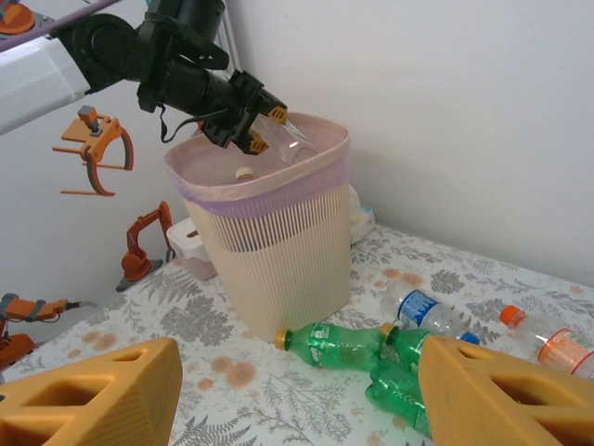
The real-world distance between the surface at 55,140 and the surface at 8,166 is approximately 8.8 cm.
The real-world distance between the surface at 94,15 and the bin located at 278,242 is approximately 31.1 cm.
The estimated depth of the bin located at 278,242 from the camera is 48.8 cm.
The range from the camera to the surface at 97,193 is 76.1 cm.
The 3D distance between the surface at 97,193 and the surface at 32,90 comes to 47.9 cm.
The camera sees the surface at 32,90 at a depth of 32.3 cm.
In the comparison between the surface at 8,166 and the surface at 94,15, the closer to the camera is the surface at 94,15.
